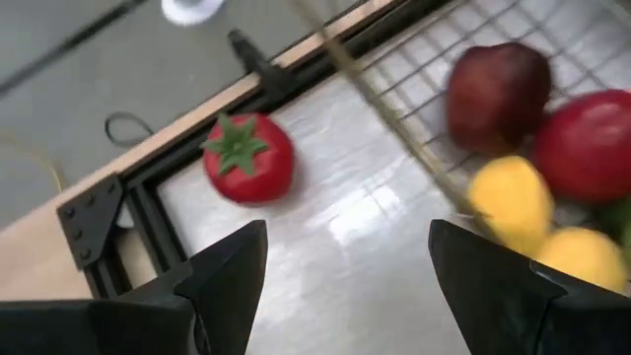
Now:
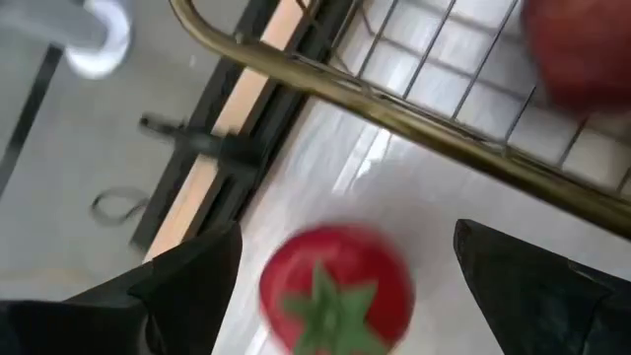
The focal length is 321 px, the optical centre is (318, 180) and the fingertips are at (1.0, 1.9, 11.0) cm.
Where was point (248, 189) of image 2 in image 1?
[271, 103]
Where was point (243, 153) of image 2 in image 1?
[280, 80]
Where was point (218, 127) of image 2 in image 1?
[274, 60]
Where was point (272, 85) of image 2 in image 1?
[322, 48]
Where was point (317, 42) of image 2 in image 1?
[357, 41]
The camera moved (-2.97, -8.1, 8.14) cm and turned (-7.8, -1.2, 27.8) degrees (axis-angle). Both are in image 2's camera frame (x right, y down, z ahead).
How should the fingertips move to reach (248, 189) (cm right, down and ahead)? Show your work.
Match in image 1: (271, 103)
Lens distortion: small
With the camera's turn undone = (271, 103) rotated by (7.8, 1.2, -27.8) degrees = (234, 88)
Parallax in y = 88 - 189 = -101 px
Pixels from centre = 88 - 180 = -92 px
Depth = (focal length * move down - pixels from centre * move ahead) / parallax = (321 * (-8.1) - (-92) * 8.14) / (-101) = (-2600.1 - (-748.88)) / (-101) = -1851.22 / (-101) = 18.3 cm
Right of the camera = (x - centre x) * depth / focal length = (248 - 318) * 18.3 / 321 = -4.0 cm
Down from the camera = (y - centre y) * depth / focal length = (189 - 180) * 18.3 / 321 = 0.5 cm
From the fingertips = (right, down, depth) - fingertips = (-4.0, 0.5, 18.3) - (1.0, 1.9, 11.0) = (-5.0, -1.4, 7.3) cm
If I closed now, would that point be between the fingertips? no
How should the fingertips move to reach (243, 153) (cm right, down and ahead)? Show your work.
Match in image 1: (280, 80)
Lens distortion: small
With the camera's turn undone = (280, 80) rotated by (7.8, 1.2, -27.8) degrees = (230, 62)
Parallax in y = 62 - 153 = -91 px
Pixels from centre = 62 - 180 = -118 px
Depth = (focal length * move down - pixels from centre * move ahead) / parallax = (321 * (-8.1) - (-118) * 8.14) / (-91) = (-2600.1 - (-960.52)) / (-91) = -1639.58 / (-91) = 18.0 cm
Right of the camera = (x - centre x) * depth / focal length = (243 - 318) * 18.0 / 321 = -4.2 cm
Down from the camera = (y - centre y) * depth / focal length = (153 - 180) * 18.0 / 321 = -1.5 cm
From the fingertips = (right, down, depth) - fingertips = (-4.2, -1.5, 18.0) - (1.0, 1.9, 11.0) = (-5.2, -3.4, 7.0) cm
If I closed now, would that point be between the fingertips? no
